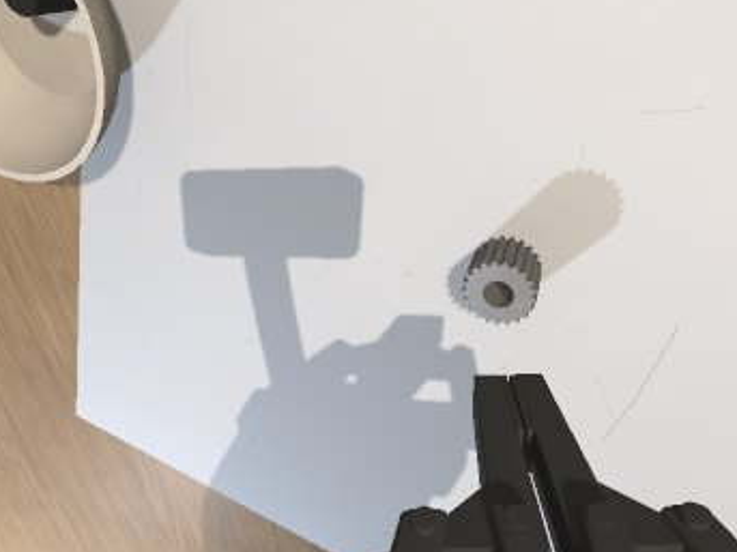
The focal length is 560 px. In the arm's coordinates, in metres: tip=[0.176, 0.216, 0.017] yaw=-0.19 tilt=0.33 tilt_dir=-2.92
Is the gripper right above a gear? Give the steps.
Gear: at (510, 269)
Where the gripper would land: (540, 235)
Offset right in the picture ≈ -0.007 m
Offset up in the picture ≈ -0.003 m
Picture right, in the arm's axes = (cos(yaw), sin(yaw)) = (cos(-0.19), sin(-0.19)) = (0.982, -0.189)
Picture up, in the arm's axes = (-sin(yaw), cos(yaw)) = (0.189, 0.982)
Move = offset right × picture right + offset up × picture up = -0.007 × (0.982, -0.189) + (-0.003) × (0.189, 0.982) = (-0.007, -0.002) m
Goal = tip + move = (0.176, 0.216) + (-0.007, -0.002) = (0.169, 0.214) m
Distance to move = √((-0.007)² + (-0.002)²) = 0.007 m
Lined up (within 0.02 m)? 0.007 < 0.02, so yes
